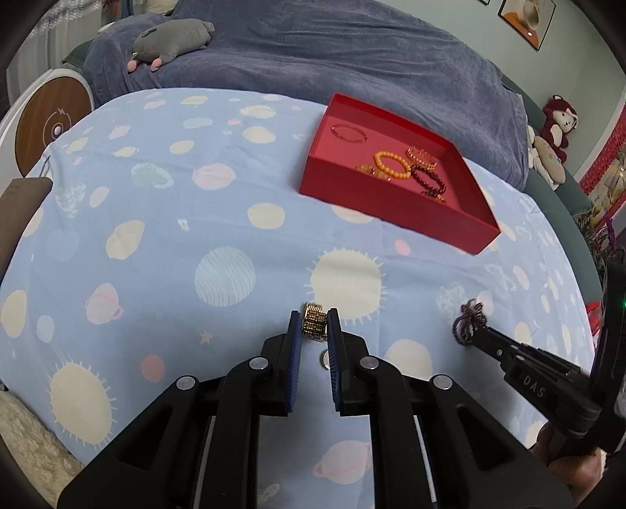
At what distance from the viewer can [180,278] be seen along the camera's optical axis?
16.2cm

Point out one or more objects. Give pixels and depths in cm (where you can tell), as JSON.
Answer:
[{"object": "gold watch", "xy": [313, 323], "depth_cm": 13.3}, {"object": "grey-blue blanket", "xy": [313, 54], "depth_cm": 85.5}, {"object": "grey plush toy", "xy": [171, 37]}]

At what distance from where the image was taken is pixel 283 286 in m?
0.181

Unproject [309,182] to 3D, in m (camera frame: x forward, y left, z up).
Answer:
(0.228, 0.004, 0.071)

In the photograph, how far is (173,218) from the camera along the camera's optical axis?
7.47 inches

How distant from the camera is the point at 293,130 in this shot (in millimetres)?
324

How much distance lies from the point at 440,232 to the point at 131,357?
313 millimetres

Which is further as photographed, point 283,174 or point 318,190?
point 283,174

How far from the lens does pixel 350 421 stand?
0.134m

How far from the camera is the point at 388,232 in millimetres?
243

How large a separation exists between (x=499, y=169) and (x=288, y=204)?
119.6 centimetres

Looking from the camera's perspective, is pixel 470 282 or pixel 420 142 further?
pixel 420 142

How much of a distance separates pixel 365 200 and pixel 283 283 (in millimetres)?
119

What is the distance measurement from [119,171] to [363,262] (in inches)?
11.56

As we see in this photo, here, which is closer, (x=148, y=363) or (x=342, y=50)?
(x=148, y=363)

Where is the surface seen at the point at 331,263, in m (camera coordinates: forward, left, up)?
(0.193, -0.014, -0.007)

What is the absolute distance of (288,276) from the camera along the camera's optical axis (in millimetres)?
186

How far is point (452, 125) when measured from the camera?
0.811 metres
